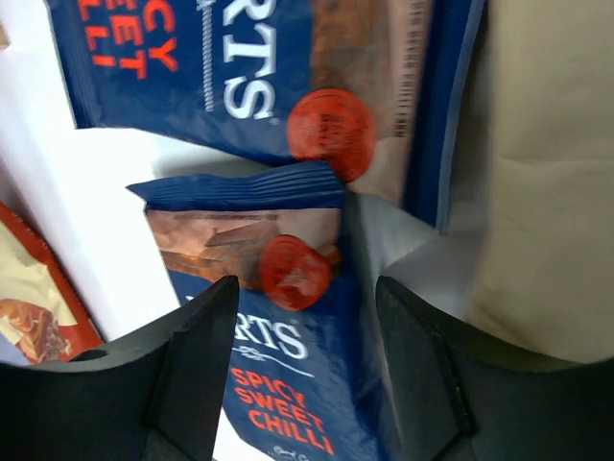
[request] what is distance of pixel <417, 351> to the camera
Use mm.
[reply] The depth is 92 mm.
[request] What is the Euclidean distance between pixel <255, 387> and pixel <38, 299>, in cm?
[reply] About 30.6 cm, straight-line.
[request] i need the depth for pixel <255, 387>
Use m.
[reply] The depth is 0.198 m.
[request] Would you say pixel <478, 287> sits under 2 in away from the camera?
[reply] No.
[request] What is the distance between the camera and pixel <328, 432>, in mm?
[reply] Approximately 178 mm.
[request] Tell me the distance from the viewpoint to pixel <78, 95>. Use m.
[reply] It's about 0.181 m away.
